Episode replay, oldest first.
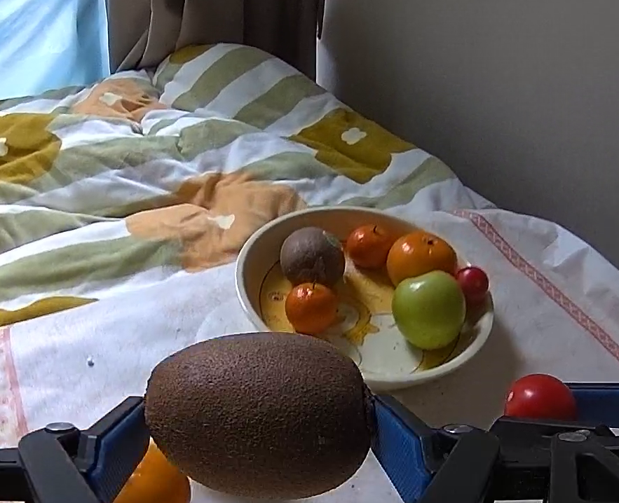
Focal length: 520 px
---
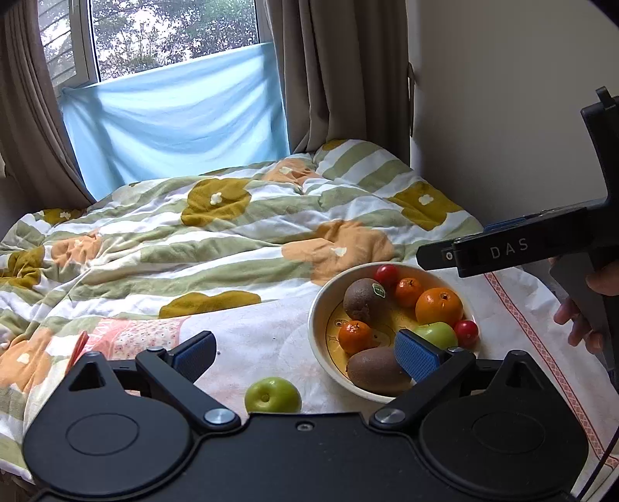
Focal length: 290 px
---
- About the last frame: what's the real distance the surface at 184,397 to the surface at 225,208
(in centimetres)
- distance from the surface at 184,397 to the surface at 225,208 is roughly 87.0 cm
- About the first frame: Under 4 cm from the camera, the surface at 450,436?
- nope
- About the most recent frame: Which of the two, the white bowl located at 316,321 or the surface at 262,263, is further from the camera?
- Of the white bowl located at 316,321 and the surface at 262,263, the one with the larger depth is the surface at 262,263.
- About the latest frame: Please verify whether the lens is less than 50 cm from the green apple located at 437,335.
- yep
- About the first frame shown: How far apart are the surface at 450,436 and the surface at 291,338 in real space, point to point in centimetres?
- The actual distance between the surface at 450,436 and the surface at 291,338 is close to 5.4 cm.
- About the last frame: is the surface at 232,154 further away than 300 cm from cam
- nope
